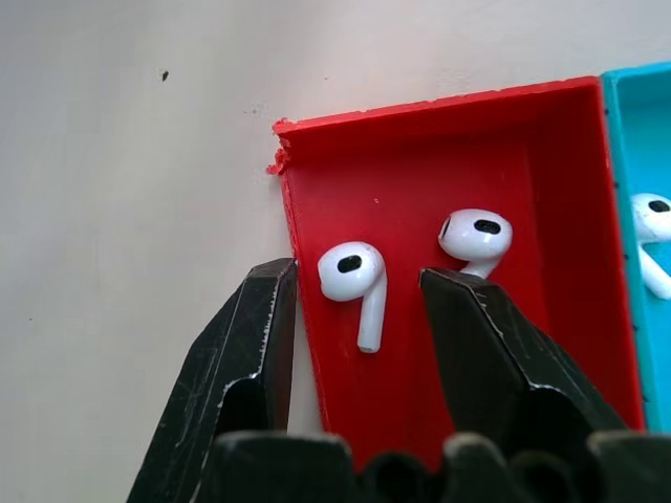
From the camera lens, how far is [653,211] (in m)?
0.102

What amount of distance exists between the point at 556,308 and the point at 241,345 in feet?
0.286

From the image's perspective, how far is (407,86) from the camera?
118 mm

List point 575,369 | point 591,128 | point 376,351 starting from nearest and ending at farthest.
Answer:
point 575,369 → point 591,128 → point 376,351

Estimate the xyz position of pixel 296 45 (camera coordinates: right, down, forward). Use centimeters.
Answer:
(-1.0, -6.0, 12.1)

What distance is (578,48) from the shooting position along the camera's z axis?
117 mm

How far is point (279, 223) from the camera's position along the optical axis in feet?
0.380

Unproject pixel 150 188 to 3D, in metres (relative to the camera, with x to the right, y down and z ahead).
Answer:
(-0.053, -0.018, 0.121)

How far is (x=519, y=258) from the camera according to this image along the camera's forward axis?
113 millimetres

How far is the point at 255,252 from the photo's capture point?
0.381 feet

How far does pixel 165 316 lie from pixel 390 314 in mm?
65

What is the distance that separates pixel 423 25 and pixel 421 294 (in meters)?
0.078

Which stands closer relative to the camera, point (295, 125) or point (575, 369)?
point (575, 369)

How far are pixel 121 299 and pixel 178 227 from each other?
0.090 ft

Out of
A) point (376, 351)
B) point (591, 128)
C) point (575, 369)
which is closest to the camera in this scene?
point (575, 369)

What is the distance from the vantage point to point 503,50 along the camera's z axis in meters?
0.118

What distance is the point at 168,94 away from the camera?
4.79 inches

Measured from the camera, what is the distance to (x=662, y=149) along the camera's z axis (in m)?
0.109

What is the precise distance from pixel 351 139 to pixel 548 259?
62 millimetres

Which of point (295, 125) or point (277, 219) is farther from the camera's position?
point (277, 219)

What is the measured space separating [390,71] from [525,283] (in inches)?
2.80

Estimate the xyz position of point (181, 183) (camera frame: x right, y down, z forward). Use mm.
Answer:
(-43, -19, 120)

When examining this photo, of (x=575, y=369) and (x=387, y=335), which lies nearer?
(x=575, y=369)
